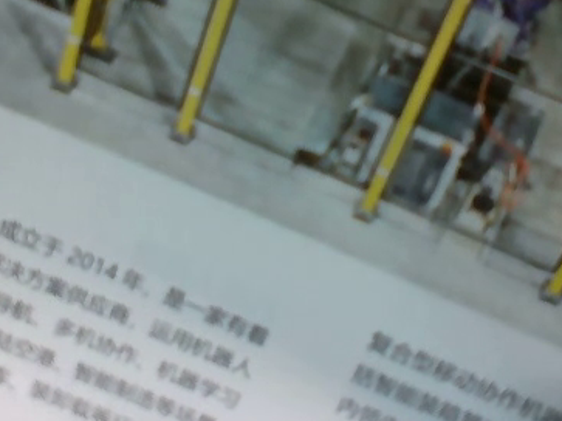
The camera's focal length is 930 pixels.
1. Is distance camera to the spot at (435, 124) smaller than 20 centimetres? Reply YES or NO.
YES.
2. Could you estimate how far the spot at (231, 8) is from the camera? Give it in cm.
Approximately 11.5 centimetres.
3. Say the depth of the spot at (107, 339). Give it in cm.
Approximately 12.9 centimetres.
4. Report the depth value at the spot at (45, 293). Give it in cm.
Approximately 12.8 centimetres.
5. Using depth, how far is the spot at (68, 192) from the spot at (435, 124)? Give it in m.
Approximately 0.049 metres.
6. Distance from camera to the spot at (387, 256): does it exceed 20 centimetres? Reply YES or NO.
NO.
